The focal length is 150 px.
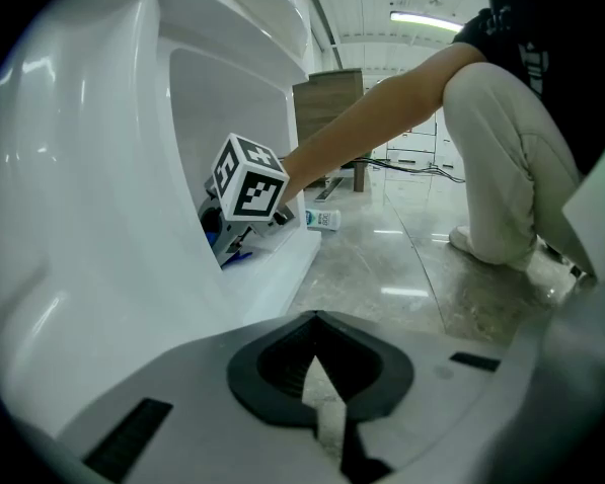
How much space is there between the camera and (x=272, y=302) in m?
0.22

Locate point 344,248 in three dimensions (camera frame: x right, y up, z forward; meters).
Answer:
(0.114, -0.019, 0.411)

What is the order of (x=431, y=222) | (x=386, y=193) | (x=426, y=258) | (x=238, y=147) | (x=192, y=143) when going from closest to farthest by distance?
(x=238, y=147) → (x=192, y=143) → (x=426, y=258) → (x=431, y=222) → (x=386, y=193)

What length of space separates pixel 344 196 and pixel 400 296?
0.72 metres

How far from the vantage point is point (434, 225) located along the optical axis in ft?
1.53

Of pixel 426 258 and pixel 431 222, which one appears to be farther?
pixel 431 222

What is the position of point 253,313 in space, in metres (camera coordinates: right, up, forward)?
(-0.068, -0.099, 0.198)

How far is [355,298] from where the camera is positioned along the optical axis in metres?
0.27

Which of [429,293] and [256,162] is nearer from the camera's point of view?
[256,162]

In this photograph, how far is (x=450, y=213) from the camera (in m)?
0.55

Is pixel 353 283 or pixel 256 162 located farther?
pixel 353 283

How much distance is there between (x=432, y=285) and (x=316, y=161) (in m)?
0.33

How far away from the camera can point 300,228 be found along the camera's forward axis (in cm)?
38.1

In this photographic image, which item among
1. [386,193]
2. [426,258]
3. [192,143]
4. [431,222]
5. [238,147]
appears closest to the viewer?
[238,147]

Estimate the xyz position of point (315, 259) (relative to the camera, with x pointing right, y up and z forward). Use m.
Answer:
(0.033, -0.045, 0.383)

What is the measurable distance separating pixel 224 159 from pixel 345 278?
29.7 centimetres

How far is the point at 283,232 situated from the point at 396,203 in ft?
2.20

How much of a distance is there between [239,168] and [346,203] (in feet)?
2.31

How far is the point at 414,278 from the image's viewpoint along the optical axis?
0.917 ft

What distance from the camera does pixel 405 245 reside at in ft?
1.27

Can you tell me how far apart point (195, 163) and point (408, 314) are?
496 mm

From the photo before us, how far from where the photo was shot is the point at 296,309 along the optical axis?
0.860ft

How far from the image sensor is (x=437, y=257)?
32.0 centimetres
